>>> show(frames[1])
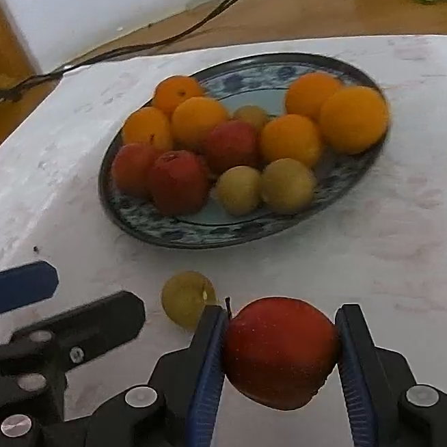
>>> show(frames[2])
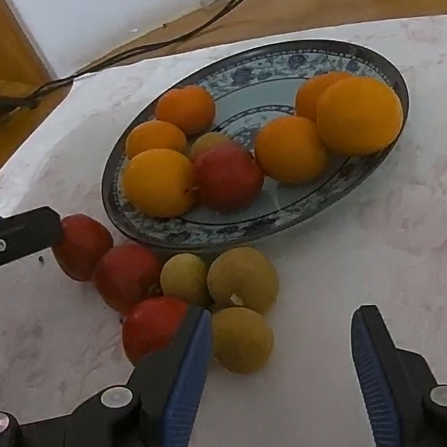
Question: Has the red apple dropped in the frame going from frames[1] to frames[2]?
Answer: no

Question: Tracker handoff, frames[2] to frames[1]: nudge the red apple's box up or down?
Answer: down

